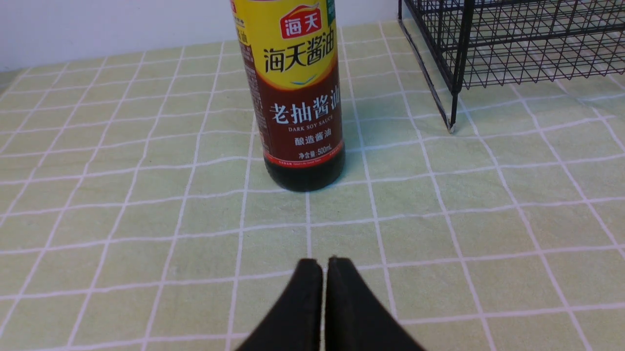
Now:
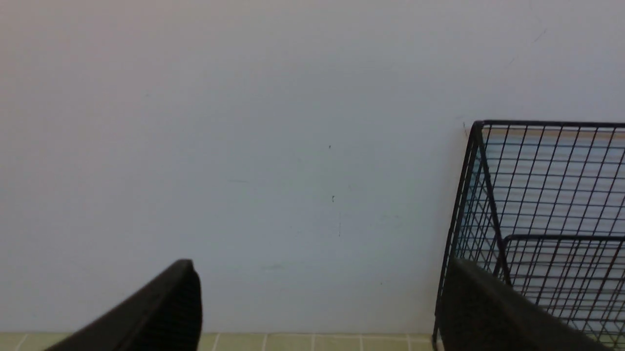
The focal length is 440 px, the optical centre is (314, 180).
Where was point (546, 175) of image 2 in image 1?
out of view
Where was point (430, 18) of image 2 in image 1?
out of view
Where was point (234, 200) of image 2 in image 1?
out of view
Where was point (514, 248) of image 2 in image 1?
out of view
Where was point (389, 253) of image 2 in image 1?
out of view
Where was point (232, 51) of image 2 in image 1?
out of view
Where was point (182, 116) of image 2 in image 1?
out of view
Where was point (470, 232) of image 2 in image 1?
out of view
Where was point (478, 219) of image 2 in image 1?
out of view
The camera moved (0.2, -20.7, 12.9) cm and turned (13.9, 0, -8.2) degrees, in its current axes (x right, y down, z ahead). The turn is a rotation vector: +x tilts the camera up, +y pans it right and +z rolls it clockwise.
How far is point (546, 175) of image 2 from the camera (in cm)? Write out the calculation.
Match in image 1: out of view, so can't triangulate
Depth: about 36.4 cm
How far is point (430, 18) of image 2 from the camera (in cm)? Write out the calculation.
Match in image 1: out of view, so can't triangulate
Depth: about 30.2 cm
